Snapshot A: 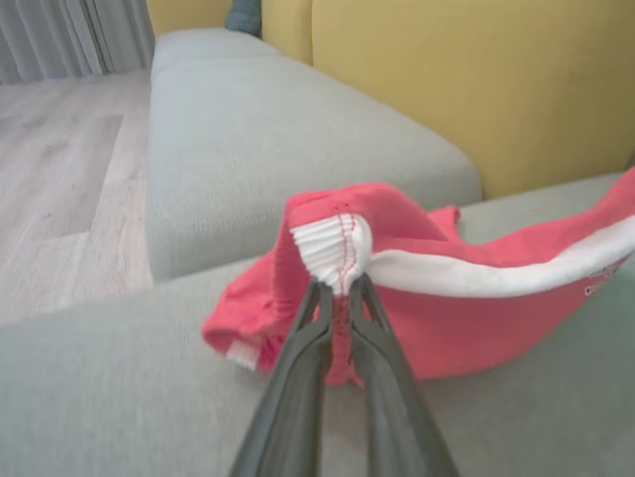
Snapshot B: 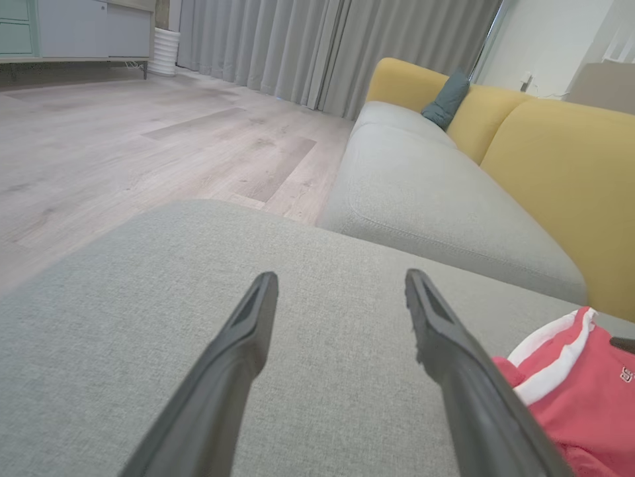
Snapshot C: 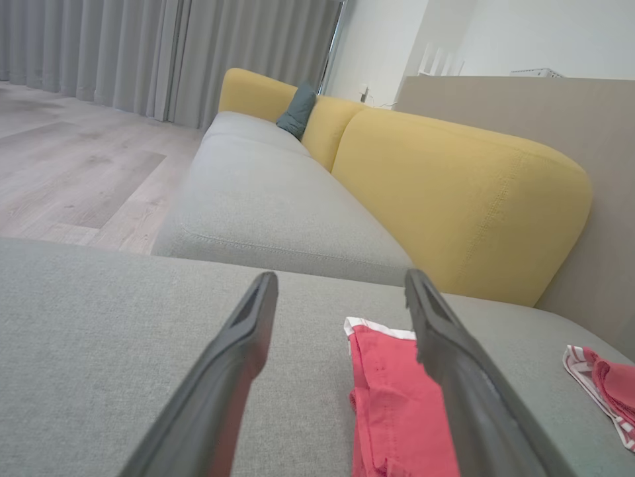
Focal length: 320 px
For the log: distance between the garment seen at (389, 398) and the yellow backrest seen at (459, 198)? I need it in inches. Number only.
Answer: 23.8
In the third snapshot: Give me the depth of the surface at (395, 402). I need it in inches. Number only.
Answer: 9.0
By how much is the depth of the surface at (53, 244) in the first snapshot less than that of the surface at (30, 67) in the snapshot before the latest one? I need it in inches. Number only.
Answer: 46.8
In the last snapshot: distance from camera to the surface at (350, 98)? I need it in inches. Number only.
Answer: 102.4
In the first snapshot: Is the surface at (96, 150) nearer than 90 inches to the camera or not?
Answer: Yes.
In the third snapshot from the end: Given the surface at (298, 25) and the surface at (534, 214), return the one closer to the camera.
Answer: surface at (534, 214)
